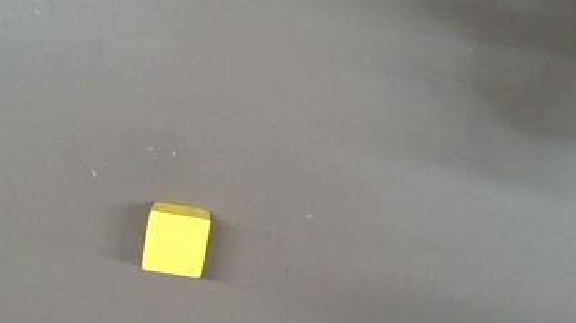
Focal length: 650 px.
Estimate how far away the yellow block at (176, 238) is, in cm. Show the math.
Physical size ≈ 5.4 cm
Opposite edges: (171, 273), (181, 207)
Size in pixels = √((181 − 171)² + (273 − 207)²) = 67 px
Distance = focal length × physical size / size in pixels = 650 × 5.4 / 67 = 52.4 cm
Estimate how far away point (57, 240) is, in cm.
57.1
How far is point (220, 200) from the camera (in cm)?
56.5
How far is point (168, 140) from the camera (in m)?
0.558
